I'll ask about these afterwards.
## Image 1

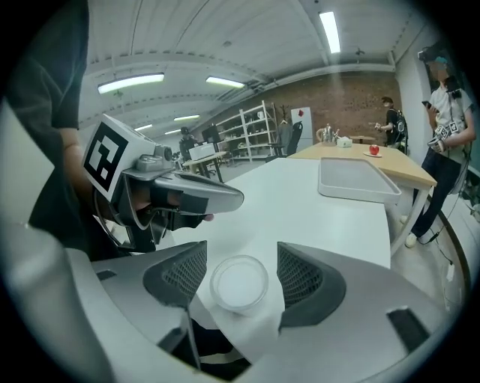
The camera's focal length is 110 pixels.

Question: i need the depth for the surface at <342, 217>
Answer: 0.7 feet

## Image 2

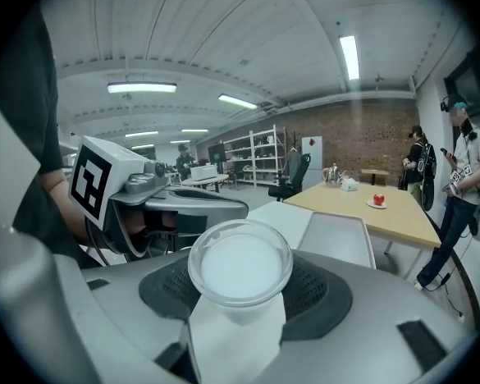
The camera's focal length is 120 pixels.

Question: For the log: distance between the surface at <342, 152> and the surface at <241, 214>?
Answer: 12.7 feet

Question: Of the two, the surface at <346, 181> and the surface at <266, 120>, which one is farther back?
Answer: the surface at <266, 120>

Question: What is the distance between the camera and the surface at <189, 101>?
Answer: 9.4 feet

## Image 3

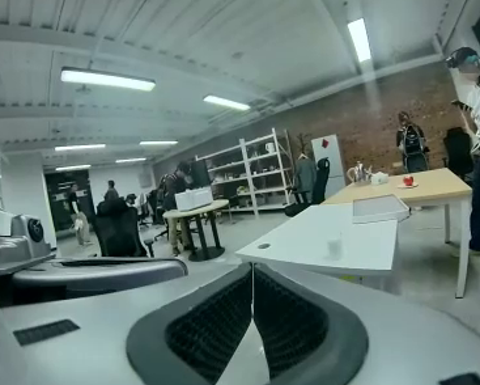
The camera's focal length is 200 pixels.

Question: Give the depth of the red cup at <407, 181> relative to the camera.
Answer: 3.8 feet

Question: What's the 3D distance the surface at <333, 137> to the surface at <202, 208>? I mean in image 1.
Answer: 4.6 feet

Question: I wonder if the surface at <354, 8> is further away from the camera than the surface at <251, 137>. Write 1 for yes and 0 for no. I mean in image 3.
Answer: 0

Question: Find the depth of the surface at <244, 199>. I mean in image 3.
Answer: 18.0 feet

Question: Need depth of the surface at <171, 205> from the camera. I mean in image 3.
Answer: 10.5 feet

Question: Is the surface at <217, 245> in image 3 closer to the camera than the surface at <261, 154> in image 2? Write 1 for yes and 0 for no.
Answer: 1

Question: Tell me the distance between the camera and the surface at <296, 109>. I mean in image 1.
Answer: 8.1 feet

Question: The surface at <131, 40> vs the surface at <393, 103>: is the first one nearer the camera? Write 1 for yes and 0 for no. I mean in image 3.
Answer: 1

